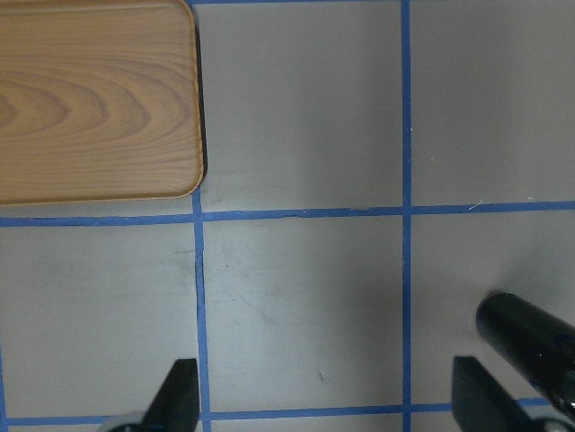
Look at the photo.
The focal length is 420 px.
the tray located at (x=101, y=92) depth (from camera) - 46.2 cm
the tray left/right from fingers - Left by 22.3 cm
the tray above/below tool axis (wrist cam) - Up by 16.4 cm
